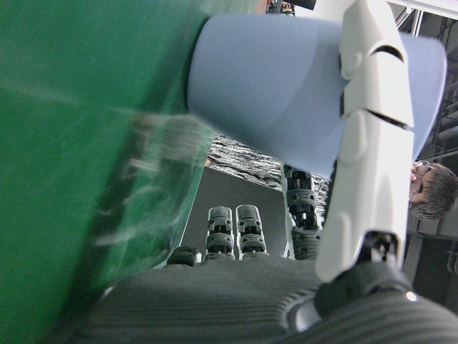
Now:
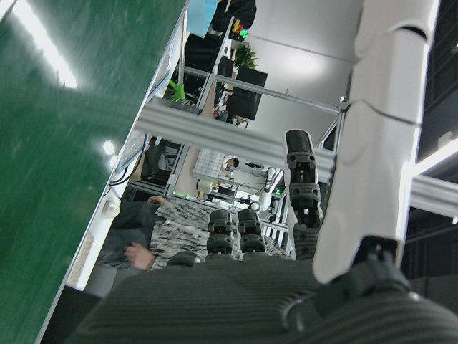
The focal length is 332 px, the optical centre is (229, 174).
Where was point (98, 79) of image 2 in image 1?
out of view
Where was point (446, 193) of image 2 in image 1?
out of view
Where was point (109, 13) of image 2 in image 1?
out of view
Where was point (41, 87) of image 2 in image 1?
out of view
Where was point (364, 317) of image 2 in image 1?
on the gripper
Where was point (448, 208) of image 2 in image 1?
out of view
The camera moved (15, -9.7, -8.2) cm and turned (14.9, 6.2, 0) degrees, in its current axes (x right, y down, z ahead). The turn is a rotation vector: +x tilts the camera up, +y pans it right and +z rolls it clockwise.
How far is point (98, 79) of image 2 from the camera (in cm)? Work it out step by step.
In image 1: out of view, so can't triangulate
Estimated depth: about 35.4 cm
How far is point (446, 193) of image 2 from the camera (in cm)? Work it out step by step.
In image 1: out of view, so can't triangulate
Estimated depth: about 66.2 cm
